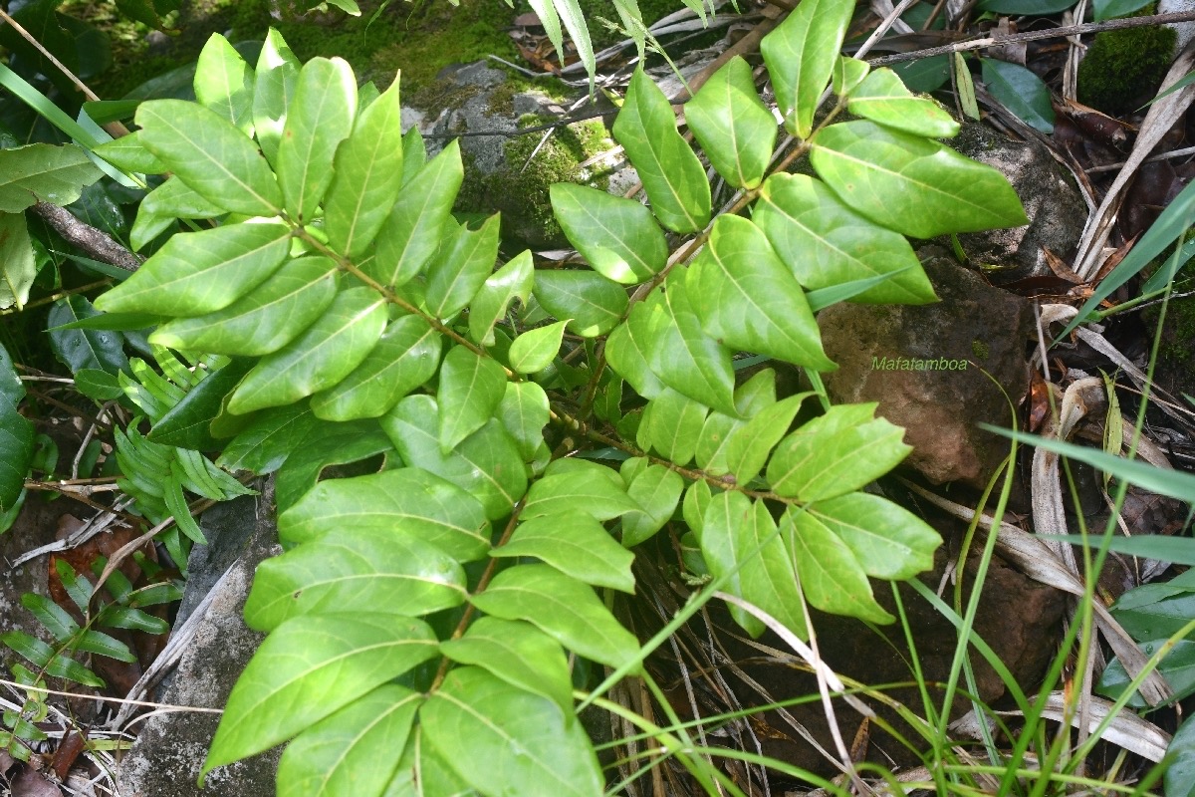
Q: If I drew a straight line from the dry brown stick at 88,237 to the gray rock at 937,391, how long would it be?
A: Between the dry brown stick at 88,237 and the gray rock at 937,391, the distance is 0.459 m.
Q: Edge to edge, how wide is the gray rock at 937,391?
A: A grasp on the gray rock at 937,391 requires a jaw opening of about 0.093 m.
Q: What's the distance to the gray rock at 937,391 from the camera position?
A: The photo places the gray rock at 937,391 at a depth of 0.508 m.
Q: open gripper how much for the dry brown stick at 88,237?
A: Side to side, the width of the dry brown stick at 88,237 is about 0.013 m.
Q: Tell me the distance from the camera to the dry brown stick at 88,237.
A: The camera is separated from the dry brown stick at 88,237 by 0.592 m.
